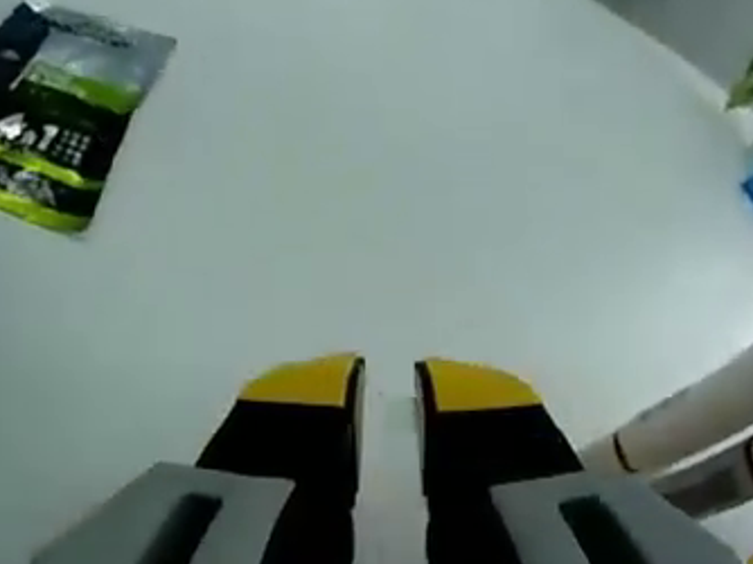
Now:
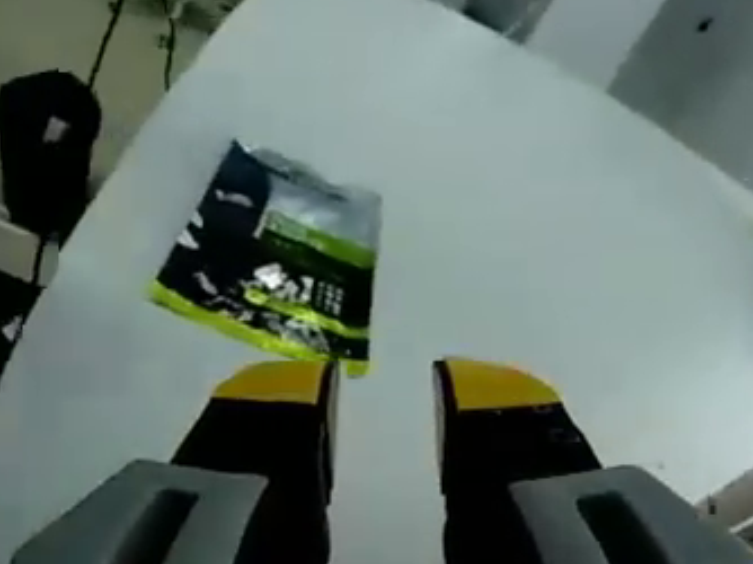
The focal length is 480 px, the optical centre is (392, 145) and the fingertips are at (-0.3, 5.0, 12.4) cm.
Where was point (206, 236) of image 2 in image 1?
out of view
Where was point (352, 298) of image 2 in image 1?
[98, 146]
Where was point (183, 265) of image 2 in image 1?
out of view
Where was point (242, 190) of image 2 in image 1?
[15, 46]
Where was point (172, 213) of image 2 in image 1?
out of view
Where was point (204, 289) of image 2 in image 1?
out of view
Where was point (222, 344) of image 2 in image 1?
out of view
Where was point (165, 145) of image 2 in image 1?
out of view
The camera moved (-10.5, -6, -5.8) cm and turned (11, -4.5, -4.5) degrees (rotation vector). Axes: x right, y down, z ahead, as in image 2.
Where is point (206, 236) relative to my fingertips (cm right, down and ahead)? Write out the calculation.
Same point in image 1: out of view, so can't triangulate
Depth ≈ 25.5 cm
Right of the camera ≈ -10.6 cm
Down from the camera ≈ 5.2 cm
Offset = (right, down, depth) - fingertips = (-10.6, 5.2, 25.5) - (-0.3, 5.0, 12.4) = (-10.3, 0.2, 13.1) cm
Between the fingers? no
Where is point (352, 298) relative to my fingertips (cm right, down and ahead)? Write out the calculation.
Same point in image 1: (98, 146)
Lens distortion: too large to triangulate
Depth ≈ 27.0 cm
Right of the camera ≈ -2.3 cm
Down from the camera ≈ 9.0 cm
Offset = (right, down, depth) - fingertips = (-2.3, 9.0, 27.0) - (-0.3, 5.0, 12.4) = (-2.0, 4.0, 14.6) cm
Between the fingers? no
